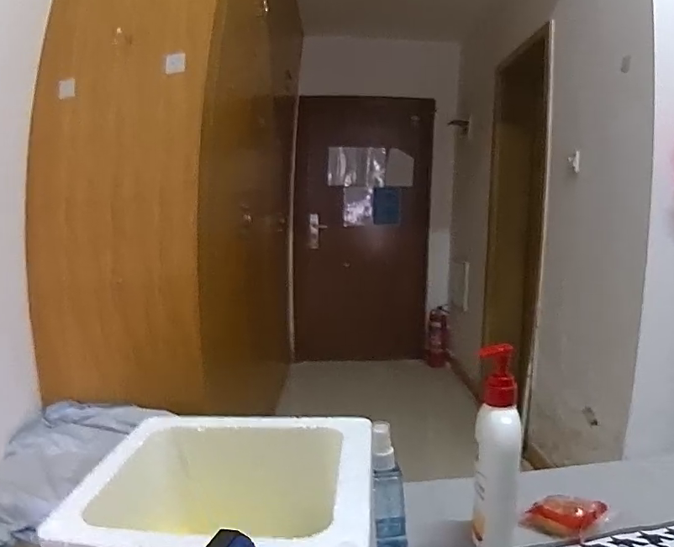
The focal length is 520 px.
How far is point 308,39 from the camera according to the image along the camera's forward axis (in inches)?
150.26

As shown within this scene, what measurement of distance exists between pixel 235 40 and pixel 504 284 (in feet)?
6.512

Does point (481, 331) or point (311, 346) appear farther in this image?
point (311, 346)

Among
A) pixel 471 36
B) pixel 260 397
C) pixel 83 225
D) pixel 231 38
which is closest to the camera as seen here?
pixel 83 225

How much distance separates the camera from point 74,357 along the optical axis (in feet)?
4.726

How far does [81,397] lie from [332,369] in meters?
2.486

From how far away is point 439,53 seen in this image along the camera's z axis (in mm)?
3819

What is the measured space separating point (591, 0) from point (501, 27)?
121.8 cm

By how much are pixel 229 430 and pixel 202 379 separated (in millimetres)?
1142

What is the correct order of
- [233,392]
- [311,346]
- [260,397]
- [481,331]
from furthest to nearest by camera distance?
[311,346] → [481,331] → [260,397] → [233,392]

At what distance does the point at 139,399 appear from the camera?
4.759ft

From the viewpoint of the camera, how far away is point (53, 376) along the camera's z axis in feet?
4.749

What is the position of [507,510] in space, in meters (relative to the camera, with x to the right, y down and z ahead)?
(0.144, 0.206, 0.400)

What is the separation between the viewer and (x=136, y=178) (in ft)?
4.567

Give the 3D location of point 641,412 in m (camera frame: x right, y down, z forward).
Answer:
(0.916, 0.405, 1.329)

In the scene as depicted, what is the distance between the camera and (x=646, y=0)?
125.9 centimetres

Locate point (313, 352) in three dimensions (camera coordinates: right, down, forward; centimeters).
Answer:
(-19.0, 60.4, 400.0)

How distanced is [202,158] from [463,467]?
1.675 m

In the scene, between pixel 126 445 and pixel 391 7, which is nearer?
pixel 126 445

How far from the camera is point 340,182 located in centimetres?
390.1

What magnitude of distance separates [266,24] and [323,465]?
2.272 metres

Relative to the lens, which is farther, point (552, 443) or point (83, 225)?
point (552, 443)

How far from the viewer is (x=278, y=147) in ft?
10.044
